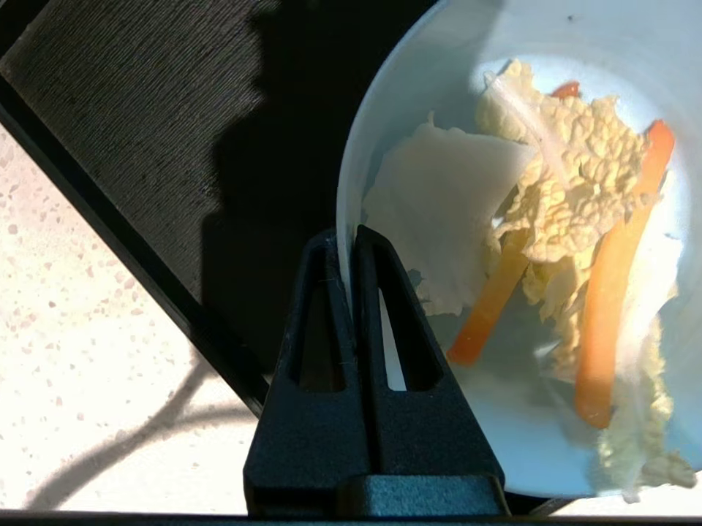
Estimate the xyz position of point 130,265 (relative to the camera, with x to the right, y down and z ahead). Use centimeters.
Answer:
(-7.6, 0.1, 15.8)

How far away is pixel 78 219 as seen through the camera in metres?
0.175

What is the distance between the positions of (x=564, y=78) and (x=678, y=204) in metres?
0.050

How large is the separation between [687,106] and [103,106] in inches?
7.08

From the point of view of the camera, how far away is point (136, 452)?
19.2 cm

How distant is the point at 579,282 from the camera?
0.135m

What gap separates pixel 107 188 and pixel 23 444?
12.3 cm

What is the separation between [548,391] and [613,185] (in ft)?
0.198

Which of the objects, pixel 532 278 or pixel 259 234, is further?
pixel 259 234

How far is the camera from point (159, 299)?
0.522ft

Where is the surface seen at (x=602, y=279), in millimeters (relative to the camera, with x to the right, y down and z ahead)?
(66, 4, 132)

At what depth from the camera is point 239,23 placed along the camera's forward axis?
0.155m

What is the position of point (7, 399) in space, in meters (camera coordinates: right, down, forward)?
(-0.148, 0.059, 0.191)

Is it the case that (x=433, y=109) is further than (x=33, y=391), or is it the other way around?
(x=33, y=391)

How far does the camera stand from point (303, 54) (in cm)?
15.5

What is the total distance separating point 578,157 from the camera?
136 mm

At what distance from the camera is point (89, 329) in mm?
183

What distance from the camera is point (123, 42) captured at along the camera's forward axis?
6.24 inches

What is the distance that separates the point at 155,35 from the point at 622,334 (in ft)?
0.563

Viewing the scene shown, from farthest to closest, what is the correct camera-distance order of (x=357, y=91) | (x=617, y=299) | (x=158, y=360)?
(x=158, y=360) > (x=357, y=91) > (x=617, y=299)

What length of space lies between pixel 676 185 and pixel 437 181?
0.227 feet

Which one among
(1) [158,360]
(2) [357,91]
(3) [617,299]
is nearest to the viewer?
(3) [617,299]

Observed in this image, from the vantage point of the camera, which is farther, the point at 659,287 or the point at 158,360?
the point at 158,360
